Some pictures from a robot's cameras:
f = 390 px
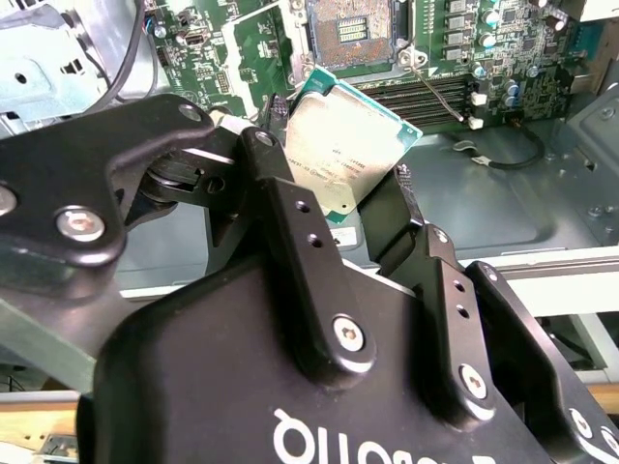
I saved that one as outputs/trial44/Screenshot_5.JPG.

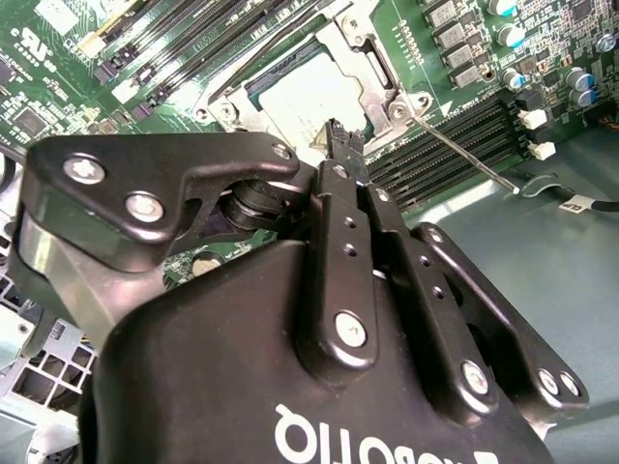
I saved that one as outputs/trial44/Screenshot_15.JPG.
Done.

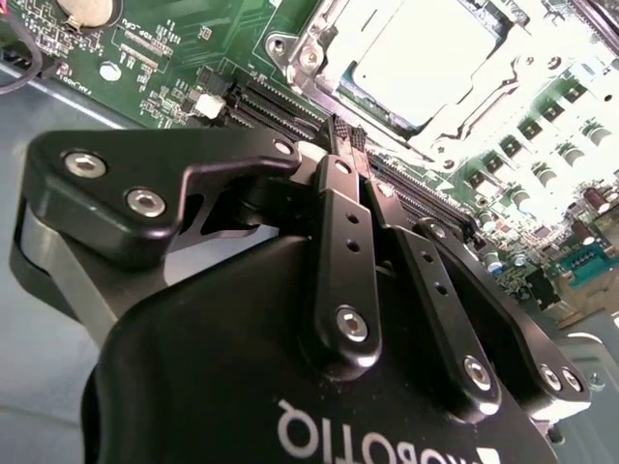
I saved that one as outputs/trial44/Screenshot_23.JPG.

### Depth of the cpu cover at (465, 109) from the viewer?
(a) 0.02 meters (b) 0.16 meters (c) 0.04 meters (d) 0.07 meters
b

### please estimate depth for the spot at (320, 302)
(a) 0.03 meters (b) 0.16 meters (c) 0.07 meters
c

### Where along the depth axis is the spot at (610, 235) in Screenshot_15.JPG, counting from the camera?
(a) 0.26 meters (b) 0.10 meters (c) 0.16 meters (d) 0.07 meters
c

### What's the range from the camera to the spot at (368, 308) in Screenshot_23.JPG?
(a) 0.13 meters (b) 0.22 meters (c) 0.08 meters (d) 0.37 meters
c

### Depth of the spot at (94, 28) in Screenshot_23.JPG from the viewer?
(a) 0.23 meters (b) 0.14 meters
b

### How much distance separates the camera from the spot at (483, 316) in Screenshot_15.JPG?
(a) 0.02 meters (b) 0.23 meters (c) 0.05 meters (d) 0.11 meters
d

